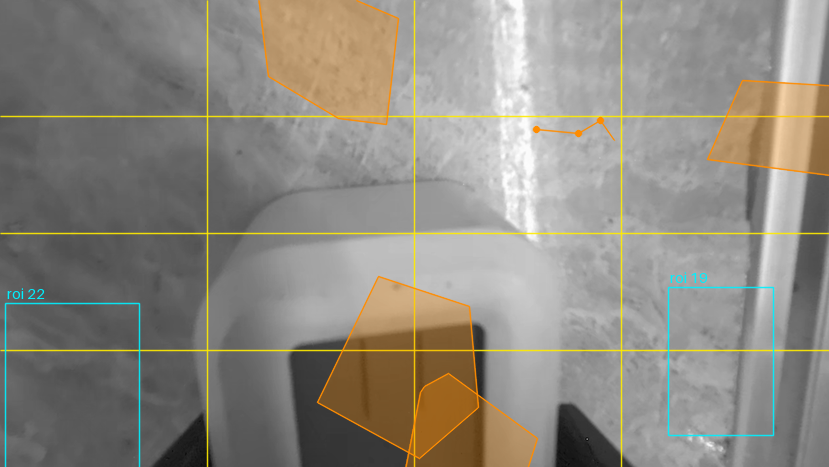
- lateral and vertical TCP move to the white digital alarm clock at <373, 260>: left: 0.4 cm, then up: 5.1 cm
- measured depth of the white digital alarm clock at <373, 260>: 6.0 cm
